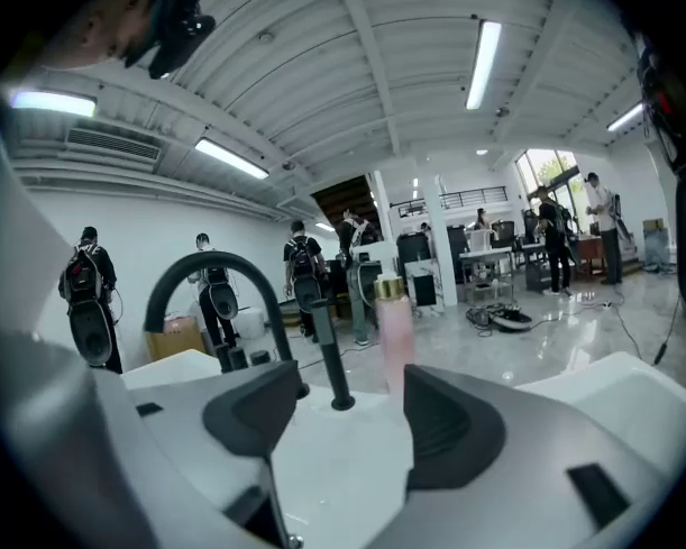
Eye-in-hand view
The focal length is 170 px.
The spot at (468, 277) has a depth from the camera of 2.52 m.
The camera is separated from the spot at (227, 184) by 2.68 m.
Judging by eye, the spot at (348, 171) is 2.85 m from the camera.
Measured from the camera, the closer of the spot at (303, 291) and the spot at (339, 157) is the spot at (303, 291).
Looking at the spot at (351, 414) and the spot at (455, 277), what sits nearer the lens is the spot at (351, 414).
The spot at (455, 277) and the spot at (468, 277) sit about 0.24 m from each other.
The vector from the spot at (303, 291) to the spot at (348, 171) has a length of 2.31 m.
